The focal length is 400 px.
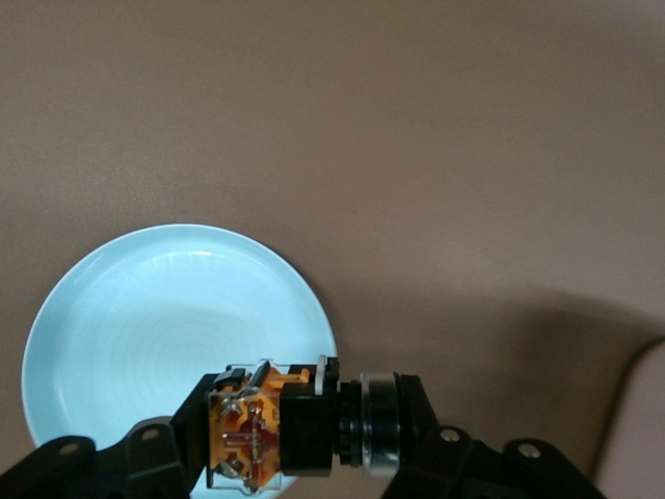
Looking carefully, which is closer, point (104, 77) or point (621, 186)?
point (104, 77)

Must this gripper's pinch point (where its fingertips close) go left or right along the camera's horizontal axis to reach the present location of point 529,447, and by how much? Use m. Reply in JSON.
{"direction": "right", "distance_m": 0.061}

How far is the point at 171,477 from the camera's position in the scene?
0.087 meters

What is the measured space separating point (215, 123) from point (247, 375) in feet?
0.596

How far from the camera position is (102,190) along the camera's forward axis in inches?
10.08

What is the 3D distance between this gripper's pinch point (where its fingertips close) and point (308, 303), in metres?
0.096

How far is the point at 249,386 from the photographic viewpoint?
0.448ft

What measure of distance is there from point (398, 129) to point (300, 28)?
94mm

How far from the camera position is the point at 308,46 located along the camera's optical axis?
0.886ft

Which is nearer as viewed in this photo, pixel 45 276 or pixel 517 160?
pixel 45 276

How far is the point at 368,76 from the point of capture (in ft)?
0.903

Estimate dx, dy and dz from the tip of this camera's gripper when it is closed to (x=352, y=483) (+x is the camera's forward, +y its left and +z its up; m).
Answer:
(0.112, -0.022, -0.096)

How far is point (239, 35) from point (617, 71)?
275 millimetres

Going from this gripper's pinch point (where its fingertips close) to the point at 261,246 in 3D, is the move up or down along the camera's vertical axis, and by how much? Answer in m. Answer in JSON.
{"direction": "up", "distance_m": 0.067}

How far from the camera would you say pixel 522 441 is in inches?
4.27

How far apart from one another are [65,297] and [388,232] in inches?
8.11

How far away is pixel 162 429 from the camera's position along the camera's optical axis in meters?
0.113

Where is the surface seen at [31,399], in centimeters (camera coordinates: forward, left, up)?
(23.6, 18.0, -8.6)

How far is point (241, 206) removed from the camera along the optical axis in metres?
0.266

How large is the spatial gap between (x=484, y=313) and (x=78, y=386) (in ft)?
0.892

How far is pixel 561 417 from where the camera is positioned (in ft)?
0.961

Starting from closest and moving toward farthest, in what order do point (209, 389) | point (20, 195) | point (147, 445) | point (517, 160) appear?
point (147, 445)
point (209, 389)
point (20, 195)
point (517, 160)

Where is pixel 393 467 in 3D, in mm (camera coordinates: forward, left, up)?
(130, -19, -69)

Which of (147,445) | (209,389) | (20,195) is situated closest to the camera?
(147,445)

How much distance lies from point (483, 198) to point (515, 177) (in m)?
0.029

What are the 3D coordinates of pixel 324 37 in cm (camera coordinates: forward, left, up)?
(27.1, 0.8, 14.6)
